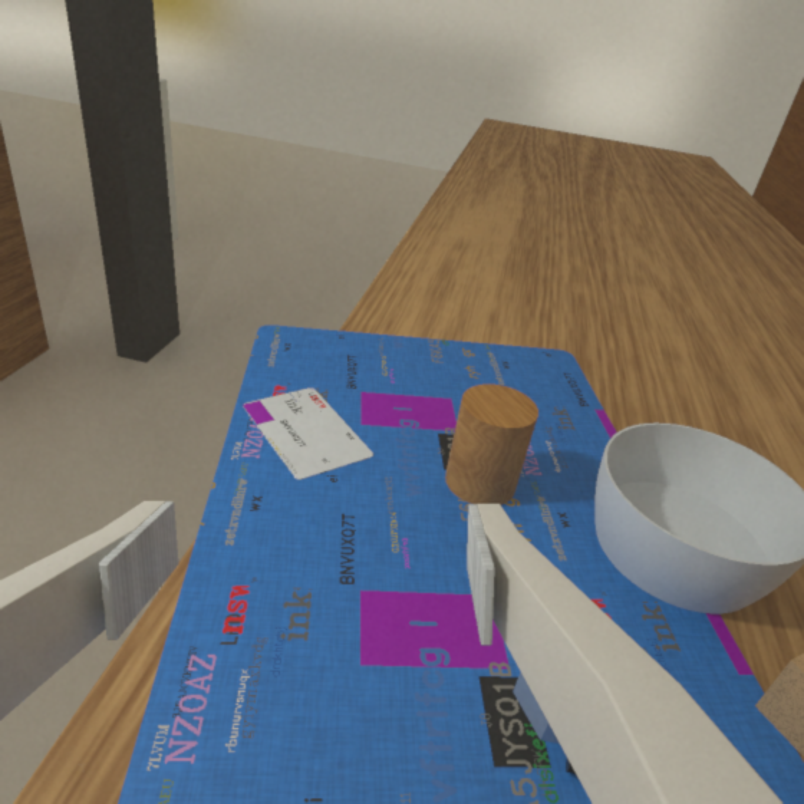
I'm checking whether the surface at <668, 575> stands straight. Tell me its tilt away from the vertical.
12 deg.
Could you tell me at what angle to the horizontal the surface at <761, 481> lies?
84 deg.
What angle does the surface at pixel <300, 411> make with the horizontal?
0 deg.
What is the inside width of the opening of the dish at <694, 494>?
0.109 m.
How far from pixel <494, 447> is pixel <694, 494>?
0.145 m.
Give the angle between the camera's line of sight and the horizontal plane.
33 deg.
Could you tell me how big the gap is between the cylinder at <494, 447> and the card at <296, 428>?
0.048 m.
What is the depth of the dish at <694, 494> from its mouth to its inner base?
0.040 m.
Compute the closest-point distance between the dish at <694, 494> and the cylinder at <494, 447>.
0.041 m.
